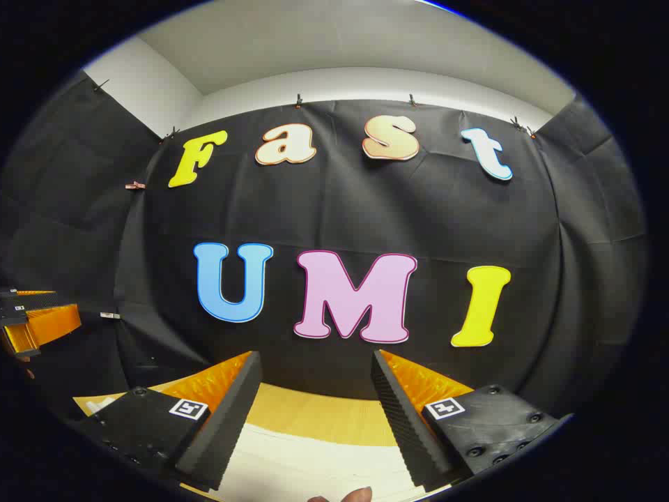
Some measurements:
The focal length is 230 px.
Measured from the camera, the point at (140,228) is 786 mm away.
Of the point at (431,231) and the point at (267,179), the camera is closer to the point at (431,231).
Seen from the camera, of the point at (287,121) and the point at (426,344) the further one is the point at (287,121).
